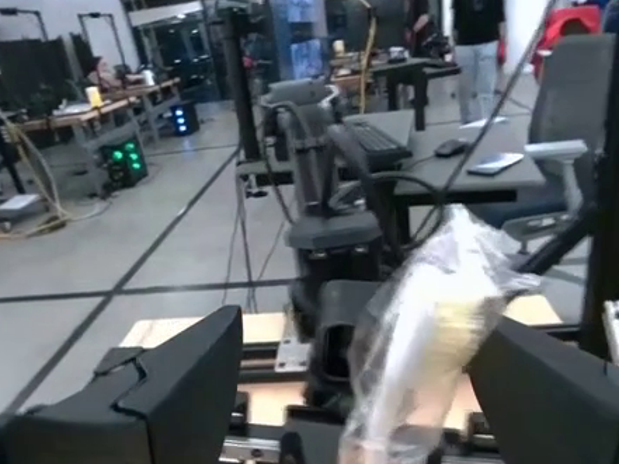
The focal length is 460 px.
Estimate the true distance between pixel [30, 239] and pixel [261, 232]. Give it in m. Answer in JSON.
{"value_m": 2.05}
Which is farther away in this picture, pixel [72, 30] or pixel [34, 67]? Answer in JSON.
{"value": "pixel [72, 30]"}
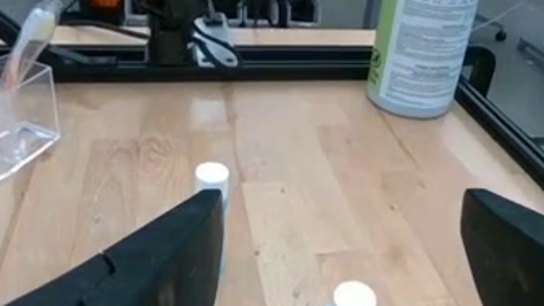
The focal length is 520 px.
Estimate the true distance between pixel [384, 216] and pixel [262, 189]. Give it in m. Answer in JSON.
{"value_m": 0.11}
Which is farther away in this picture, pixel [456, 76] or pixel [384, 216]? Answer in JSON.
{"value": "pixel [456, 76]"}
